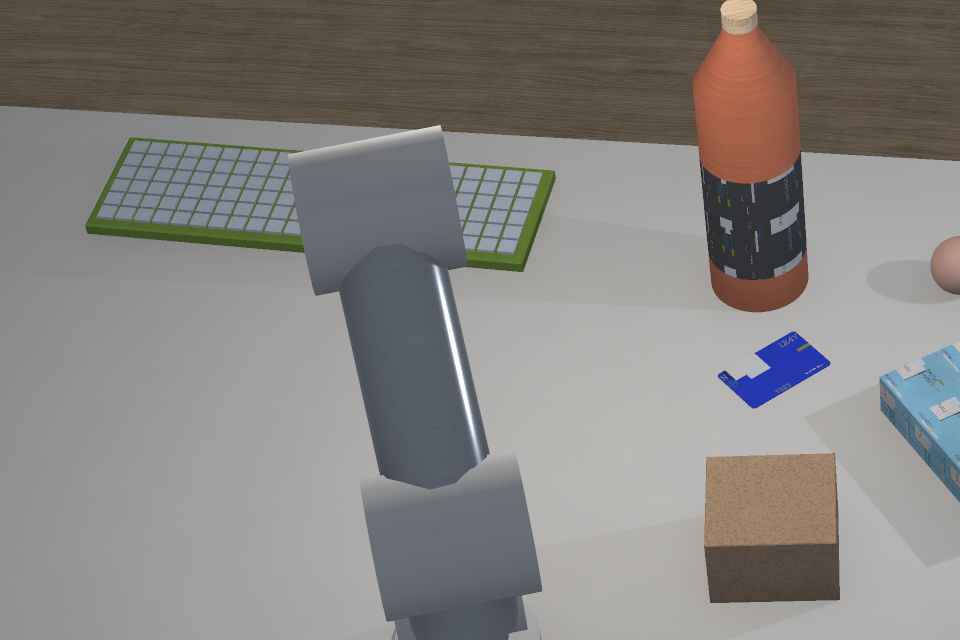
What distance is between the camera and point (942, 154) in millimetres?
3849

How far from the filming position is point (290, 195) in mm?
2754

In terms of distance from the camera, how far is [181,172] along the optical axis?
2.798 meters

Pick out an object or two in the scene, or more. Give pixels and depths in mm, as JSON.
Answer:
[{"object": "box", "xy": [772, 528], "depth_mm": 2308}, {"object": "card", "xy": [774, 369], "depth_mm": 2532}]

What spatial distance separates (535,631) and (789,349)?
39.8cm

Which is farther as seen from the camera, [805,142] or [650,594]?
[805,142]

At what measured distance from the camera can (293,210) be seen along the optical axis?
273.8cm

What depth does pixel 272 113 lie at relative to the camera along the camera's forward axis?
13.401 ft

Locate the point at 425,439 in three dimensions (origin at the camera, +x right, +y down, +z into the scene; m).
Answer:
(-0.034, 0.075, 1.809)

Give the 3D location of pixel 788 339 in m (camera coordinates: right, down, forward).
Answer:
(0.273, 0.017, 2.556)

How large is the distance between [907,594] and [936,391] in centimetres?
19.3

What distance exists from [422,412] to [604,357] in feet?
2.536

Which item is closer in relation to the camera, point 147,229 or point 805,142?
point 147,229

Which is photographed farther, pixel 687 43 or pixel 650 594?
pixel 687 43

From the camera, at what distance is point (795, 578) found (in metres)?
2.322

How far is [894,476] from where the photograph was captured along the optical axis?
7.960 ft

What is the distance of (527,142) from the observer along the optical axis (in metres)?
2.793

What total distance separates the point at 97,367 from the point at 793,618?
0.706 m
